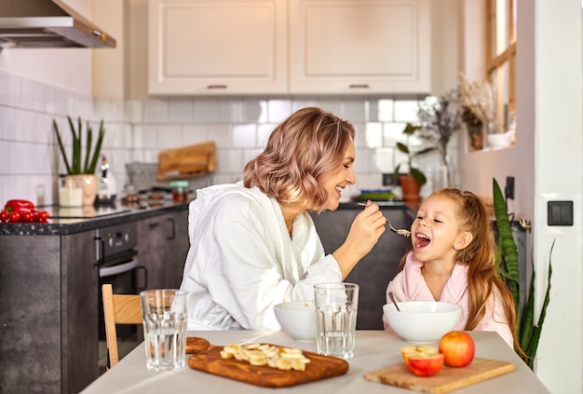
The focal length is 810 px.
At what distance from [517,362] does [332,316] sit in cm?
34

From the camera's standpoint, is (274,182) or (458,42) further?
(458,42)

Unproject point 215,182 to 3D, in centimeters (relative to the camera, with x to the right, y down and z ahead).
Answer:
(-54, -11, 575)

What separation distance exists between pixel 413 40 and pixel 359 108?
0.67 m

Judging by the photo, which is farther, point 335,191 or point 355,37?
point 355,37

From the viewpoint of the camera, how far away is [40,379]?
3074 mm

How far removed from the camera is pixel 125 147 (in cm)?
570

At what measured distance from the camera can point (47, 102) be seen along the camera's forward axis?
4535mm

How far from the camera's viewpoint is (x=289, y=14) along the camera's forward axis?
5281 millimetres

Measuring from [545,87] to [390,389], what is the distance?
76.5 inches

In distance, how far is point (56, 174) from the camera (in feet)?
15.3

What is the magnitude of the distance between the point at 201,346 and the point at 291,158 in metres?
0.79

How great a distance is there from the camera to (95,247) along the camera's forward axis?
11.2ft

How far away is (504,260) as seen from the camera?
9.70ft

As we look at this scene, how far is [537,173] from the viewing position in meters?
2.93

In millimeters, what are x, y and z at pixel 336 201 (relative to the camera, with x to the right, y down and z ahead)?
(129, 13, 2312)

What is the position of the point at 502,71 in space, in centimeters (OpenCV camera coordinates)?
(120, -71, 459)

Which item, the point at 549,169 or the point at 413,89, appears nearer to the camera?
the point at 549,169

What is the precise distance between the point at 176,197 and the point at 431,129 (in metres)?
1.77

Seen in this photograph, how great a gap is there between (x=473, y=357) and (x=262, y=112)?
174 inches

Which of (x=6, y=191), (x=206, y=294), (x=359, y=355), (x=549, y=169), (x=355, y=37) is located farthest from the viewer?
(x=355, y=37)

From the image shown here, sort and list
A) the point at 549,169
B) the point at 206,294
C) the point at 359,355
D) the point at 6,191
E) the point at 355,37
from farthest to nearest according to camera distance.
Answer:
1. the point at 355,37
2. the point at 6,191
3. the point at 549,169
4. the point at 206,294
5. the point at 359,355

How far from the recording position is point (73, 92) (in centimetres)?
504
